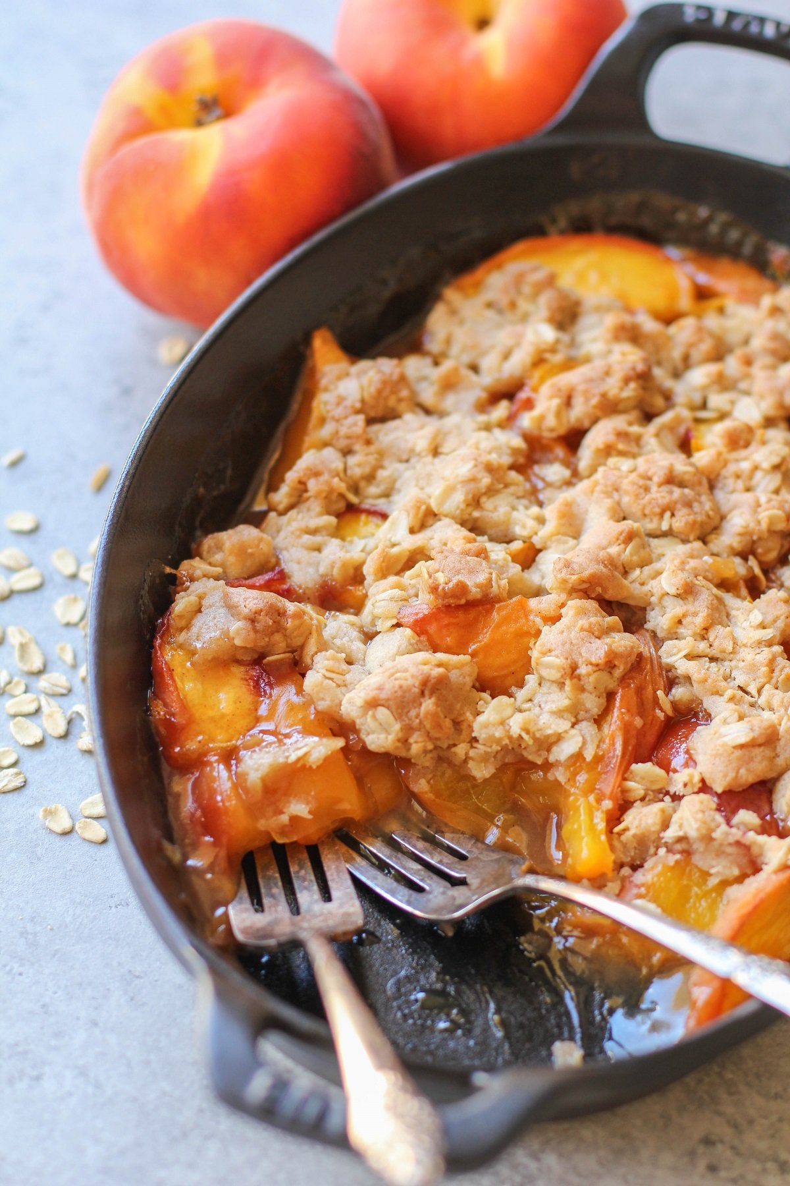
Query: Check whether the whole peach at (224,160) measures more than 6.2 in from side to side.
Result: no
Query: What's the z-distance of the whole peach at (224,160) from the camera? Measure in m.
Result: approximately 0.422 m
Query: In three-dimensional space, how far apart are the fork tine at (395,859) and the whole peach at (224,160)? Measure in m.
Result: approximately 0.193 m
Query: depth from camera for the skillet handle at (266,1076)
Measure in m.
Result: approximately 0.274 m
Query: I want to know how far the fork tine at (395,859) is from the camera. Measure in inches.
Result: approximately 13.4 in
